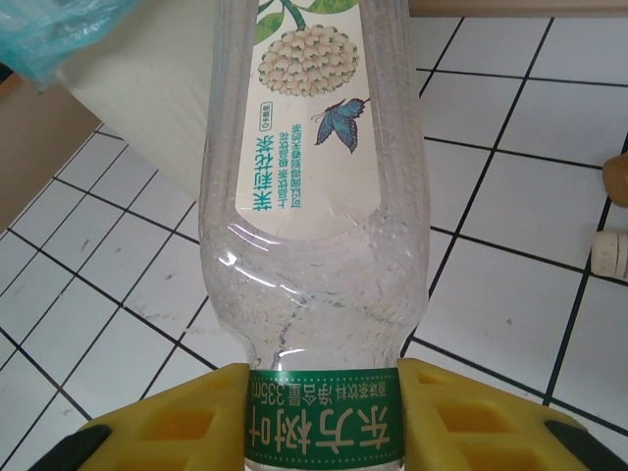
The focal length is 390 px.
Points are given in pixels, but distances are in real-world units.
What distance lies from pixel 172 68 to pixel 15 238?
491mm

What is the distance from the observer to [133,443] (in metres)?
0.059

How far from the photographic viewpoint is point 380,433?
77 mm

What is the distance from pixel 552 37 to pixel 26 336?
2.255 feet

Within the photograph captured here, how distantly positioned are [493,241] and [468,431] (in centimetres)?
29.0

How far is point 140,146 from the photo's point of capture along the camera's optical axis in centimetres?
31.5

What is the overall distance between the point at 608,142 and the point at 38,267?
0.660 meters

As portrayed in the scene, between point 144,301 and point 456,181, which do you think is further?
point 144,301

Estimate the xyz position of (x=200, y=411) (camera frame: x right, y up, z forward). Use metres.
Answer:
(-0.020, -0.031, 0.068)

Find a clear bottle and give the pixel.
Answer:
[314, 226]

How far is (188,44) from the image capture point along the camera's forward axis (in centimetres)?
22.5

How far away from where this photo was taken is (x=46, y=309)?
46.4 centimetres

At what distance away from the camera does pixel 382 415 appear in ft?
0.258

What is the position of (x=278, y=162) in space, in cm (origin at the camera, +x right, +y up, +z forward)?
(-0.8, 1.7, 8.4)

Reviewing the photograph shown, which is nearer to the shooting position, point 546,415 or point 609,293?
point 546,415

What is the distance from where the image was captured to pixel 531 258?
30.9cm

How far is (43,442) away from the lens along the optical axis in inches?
14.64

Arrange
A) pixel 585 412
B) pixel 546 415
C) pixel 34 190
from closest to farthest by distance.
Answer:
pixel 546 415
pixel 585 412
pixel 34 190
